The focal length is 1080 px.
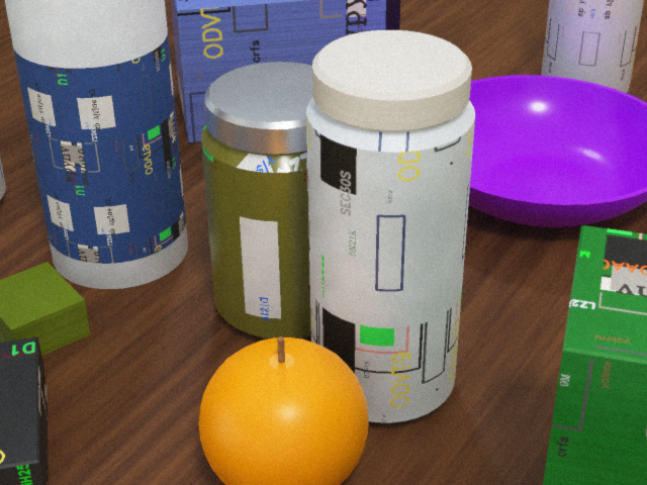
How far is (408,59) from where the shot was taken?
1.231 feet

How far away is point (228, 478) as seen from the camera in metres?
0.382

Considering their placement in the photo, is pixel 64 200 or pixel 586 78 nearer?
pixel 64 200

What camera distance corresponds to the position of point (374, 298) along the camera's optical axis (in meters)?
0.396

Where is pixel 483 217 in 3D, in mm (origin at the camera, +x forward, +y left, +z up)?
(566, -84, 13)

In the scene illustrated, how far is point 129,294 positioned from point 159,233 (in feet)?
0.105

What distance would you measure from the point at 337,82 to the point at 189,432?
0.530 feet

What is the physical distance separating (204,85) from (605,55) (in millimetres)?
233

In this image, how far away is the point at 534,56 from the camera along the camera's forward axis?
73.4 centimetres

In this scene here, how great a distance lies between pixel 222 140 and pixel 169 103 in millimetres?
69

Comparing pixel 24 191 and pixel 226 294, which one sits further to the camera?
pixel 24 191

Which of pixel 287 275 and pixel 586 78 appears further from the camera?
pixel 586 78

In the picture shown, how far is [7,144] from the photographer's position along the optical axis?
63.6cm

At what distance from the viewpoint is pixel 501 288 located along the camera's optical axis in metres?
0.514

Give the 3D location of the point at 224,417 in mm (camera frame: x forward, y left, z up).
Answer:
(376, 34, -61)

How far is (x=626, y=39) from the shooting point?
0.626 m

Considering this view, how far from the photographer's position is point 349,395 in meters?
0.383
